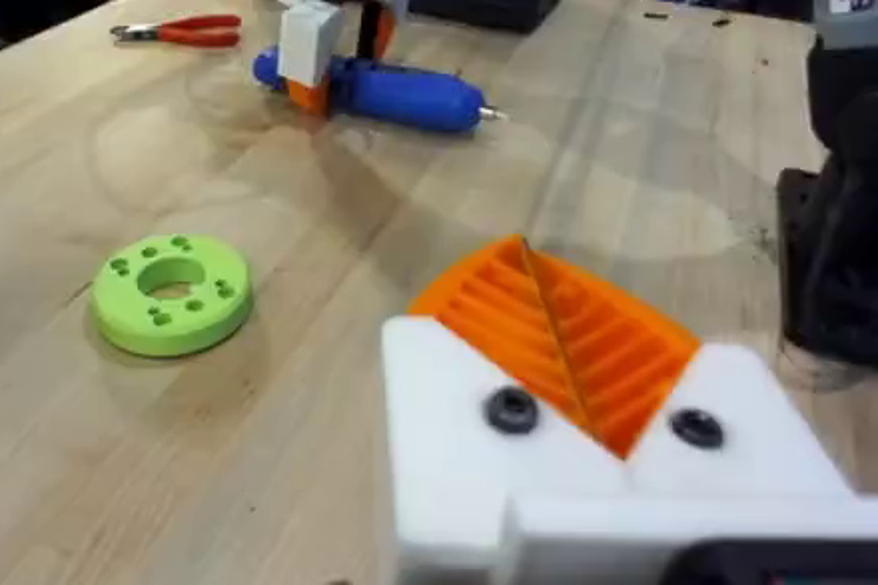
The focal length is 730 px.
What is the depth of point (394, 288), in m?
0.440
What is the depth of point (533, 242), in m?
0.480
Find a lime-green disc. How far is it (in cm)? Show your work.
Location: (160, 326)
Opposite edges: (92, 295), (250, 295)
Size in the image = 250 - 92 = 158 px
Physical size ≈ 8.6 cm
Distance from the camera = focal length × physical size / size in the image = 730 × 8.6 / 158 = 39.7 cm
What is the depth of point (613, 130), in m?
0.613
